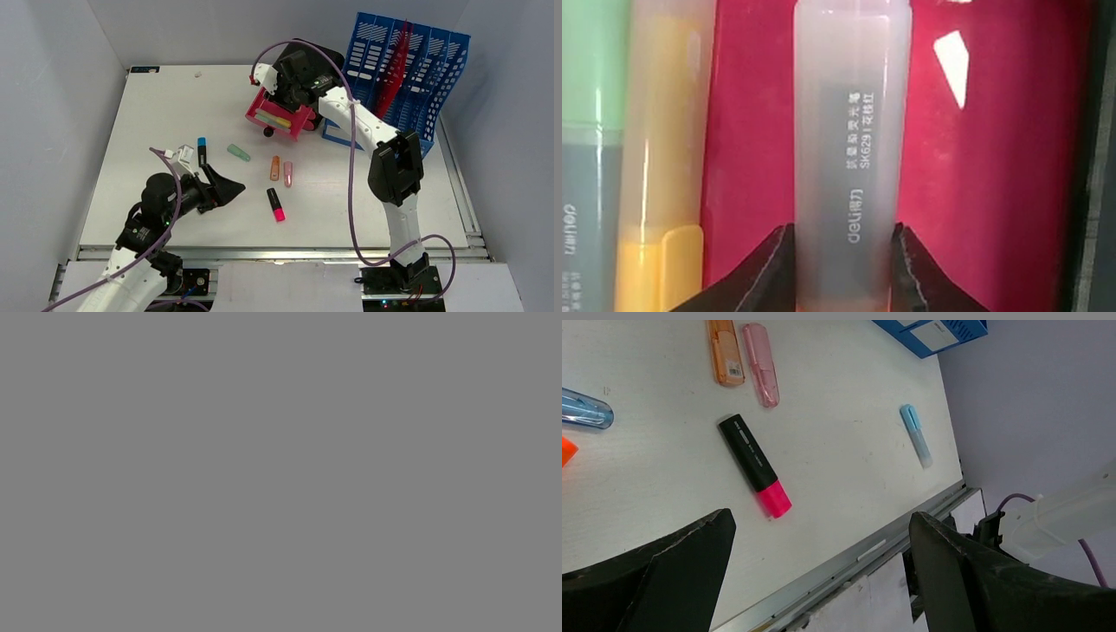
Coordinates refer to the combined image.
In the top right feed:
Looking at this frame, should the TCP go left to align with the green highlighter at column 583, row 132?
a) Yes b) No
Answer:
a)
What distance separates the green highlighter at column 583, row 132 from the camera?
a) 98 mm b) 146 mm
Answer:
b)
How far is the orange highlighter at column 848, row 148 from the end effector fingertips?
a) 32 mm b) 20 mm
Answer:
a)
